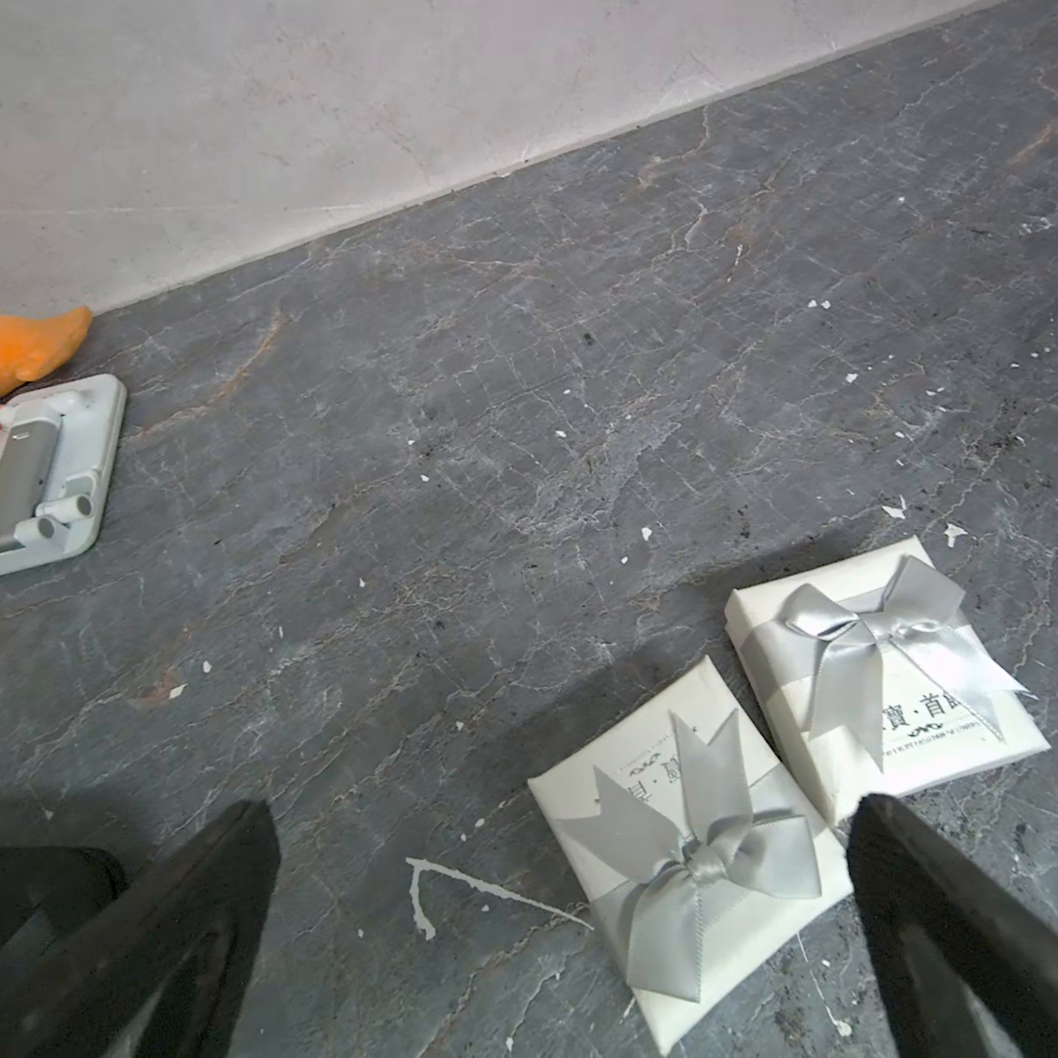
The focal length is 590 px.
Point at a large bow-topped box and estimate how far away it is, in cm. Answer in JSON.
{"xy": [706, 857], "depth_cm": 17.3}
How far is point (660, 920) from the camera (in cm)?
16.6
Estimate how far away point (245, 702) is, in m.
0.25
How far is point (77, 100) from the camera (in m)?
0.34
